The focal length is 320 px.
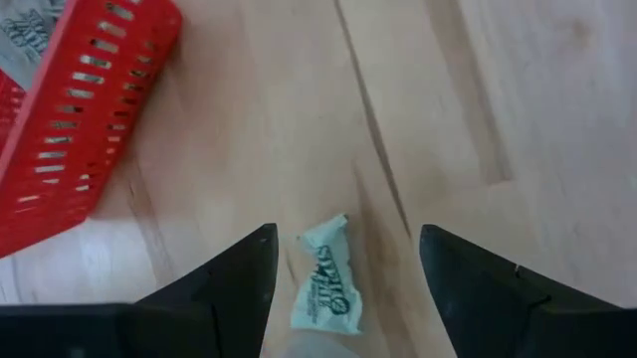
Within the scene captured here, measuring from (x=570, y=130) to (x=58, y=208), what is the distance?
0.22 m

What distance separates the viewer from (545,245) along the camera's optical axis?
4.77 inches

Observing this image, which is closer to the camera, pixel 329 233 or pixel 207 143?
pixel 329 233

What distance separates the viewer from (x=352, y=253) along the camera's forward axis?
0.14 m

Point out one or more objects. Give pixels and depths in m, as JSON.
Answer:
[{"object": "single pale green-and-white wrapper", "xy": [326, 280], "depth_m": 0.133}]

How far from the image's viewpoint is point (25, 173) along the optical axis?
0.12 m

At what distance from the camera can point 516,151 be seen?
12.2 cm

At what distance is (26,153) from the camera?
0.12 metres

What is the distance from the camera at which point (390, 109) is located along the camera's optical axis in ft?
0.44

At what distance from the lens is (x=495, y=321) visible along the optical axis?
6.8 centimetres

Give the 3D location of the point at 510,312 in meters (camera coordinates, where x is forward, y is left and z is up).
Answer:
(0.064, -0.038, -0.026)

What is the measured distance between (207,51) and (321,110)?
2.54 inches

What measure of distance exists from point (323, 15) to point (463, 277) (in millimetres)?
118

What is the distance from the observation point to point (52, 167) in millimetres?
136

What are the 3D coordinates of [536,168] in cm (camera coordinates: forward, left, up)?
(12.1, -8.2, 0.5)

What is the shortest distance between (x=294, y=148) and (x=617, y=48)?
0.12m

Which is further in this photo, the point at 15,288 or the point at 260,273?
the point at 15,288

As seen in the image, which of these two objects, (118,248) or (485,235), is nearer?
(485,235)
